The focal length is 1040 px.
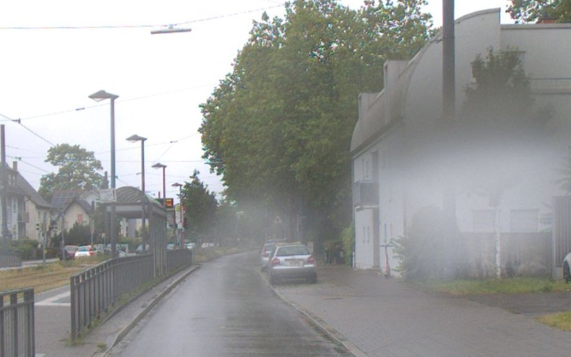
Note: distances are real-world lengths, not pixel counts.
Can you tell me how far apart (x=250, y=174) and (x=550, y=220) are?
30.5 meters

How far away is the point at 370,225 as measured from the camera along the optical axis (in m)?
49.3

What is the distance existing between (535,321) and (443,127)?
13.1 meters

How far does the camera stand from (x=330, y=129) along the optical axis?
57.7 meters

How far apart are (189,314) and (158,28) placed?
14.9 m

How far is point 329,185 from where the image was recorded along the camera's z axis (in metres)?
60.6

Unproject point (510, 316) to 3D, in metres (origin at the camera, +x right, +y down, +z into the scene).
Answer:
(4.18, 2.44, 19.46)

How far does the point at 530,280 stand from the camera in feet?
98.9

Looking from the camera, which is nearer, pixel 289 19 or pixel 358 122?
pixel 358 122

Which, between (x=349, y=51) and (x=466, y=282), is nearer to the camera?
(x=466, y=282)

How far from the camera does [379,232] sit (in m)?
47.7

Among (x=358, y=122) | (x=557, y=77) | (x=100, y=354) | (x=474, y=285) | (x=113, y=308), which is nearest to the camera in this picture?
(x=100, y=354)

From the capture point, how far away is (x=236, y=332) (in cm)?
1753

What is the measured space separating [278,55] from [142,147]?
2849cm

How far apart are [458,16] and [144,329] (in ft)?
77.9

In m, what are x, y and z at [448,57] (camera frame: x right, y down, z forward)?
(5.19, -3.68, 33.75)

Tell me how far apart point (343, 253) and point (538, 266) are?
102ft

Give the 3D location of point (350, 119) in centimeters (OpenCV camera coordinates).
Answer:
(354, -307, 5783)

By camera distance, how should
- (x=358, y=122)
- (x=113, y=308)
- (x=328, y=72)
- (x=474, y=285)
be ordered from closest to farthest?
(x=113, y=308) → (x=474, y=285) → (x=358, y=122) → (x=328, y=72)

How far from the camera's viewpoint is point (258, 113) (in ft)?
197

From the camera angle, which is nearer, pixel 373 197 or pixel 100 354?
pixel 100 354

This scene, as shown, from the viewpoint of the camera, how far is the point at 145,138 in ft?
110

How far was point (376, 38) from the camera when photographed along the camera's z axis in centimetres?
6439
